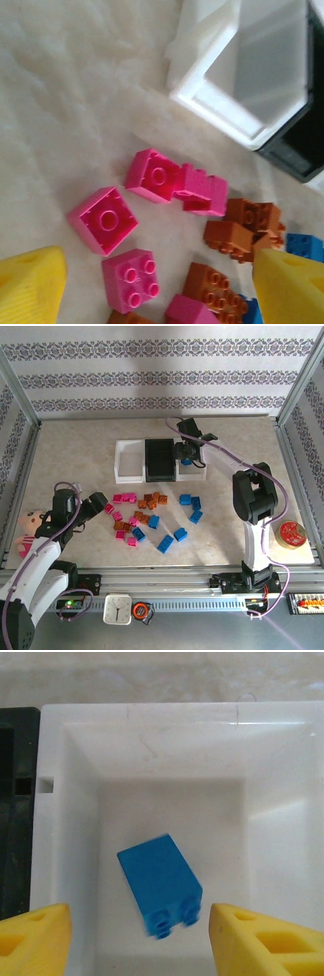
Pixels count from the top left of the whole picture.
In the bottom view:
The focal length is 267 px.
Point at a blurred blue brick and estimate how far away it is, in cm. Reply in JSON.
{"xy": [160, 885], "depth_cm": 13.3}
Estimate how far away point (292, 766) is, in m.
0.117
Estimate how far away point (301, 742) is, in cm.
10.9
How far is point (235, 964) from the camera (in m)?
0.071
